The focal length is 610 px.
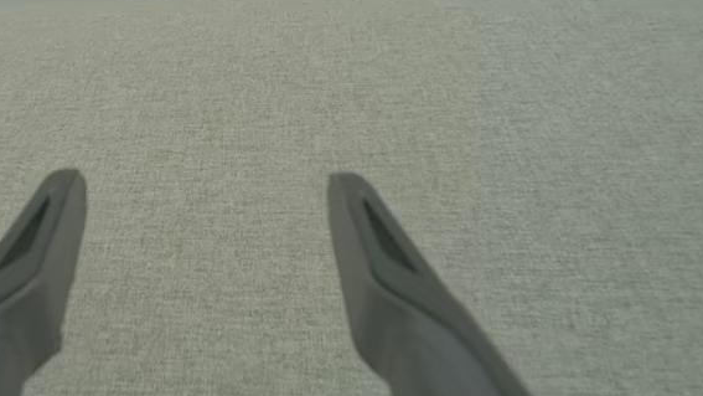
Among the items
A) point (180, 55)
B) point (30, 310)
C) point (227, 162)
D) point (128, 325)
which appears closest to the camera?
point (30, 310)

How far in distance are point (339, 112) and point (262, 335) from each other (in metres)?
0.117

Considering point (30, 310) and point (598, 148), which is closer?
point (30, 310)

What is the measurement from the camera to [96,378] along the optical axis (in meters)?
0.180

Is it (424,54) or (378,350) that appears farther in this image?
(424,54)

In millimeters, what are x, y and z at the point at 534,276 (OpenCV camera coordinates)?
(56, 24, 221)

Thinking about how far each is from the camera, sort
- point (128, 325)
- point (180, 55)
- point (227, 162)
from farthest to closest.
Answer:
point (180, 55) > point (227, 162) > point (128, 325)

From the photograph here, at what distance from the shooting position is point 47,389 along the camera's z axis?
0.176 meters

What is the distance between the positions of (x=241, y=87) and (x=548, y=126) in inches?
5.13

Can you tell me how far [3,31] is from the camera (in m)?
0.340

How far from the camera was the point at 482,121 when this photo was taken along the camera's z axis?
276mm

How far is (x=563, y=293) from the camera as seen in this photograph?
0.713 ft

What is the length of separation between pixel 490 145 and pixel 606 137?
45mm

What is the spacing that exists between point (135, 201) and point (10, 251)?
15.4 centimetres

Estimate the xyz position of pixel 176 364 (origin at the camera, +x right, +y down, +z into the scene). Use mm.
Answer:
(-52, 51, 186)

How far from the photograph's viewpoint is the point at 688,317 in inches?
8.49

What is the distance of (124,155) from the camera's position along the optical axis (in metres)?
0.248

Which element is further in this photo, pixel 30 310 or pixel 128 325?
pixel 128 325

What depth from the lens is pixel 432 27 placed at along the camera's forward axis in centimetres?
34.0

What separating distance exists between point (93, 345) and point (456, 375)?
0.473 ft

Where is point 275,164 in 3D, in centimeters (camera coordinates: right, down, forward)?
(-3.0, -1.3, 24.9)

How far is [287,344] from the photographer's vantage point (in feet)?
0.637

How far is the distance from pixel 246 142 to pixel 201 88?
0.049m
